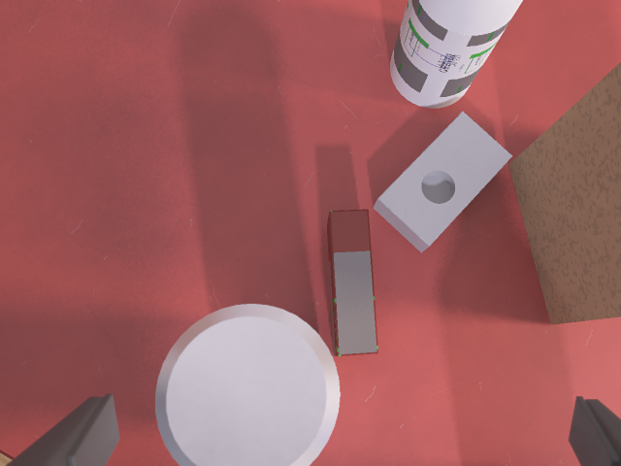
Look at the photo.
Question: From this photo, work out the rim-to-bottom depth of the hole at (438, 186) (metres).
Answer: 0.010 m

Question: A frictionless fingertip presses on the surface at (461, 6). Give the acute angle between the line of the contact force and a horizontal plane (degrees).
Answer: 23°

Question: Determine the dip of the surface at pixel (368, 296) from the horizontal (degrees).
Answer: 2°

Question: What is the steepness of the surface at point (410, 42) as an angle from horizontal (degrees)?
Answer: 90°

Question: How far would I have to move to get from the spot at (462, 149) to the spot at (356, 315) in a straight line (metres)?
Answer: 0.107 m

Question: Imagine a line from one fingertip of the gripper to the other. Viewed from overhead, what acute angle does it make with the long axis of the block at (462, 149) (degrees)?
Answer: 47°

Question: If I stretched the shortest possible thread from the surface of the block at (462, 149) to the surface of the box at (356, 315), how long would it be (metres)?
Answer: 0.011 m

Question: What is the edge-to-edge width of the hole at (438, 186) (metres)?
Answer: 0.018 m

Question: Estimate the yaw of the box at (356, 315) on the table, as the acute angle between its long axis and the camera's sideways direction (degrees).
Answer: 87°

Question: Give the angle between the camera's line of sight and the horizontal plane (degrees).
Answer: 78°

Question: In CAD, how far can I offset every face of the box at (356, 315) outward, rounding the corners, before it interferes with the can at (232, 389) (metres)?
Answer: 0.006 m

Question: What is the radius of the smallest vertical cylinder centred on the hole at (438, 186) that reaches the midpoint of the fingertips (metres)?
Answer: 0.114 m

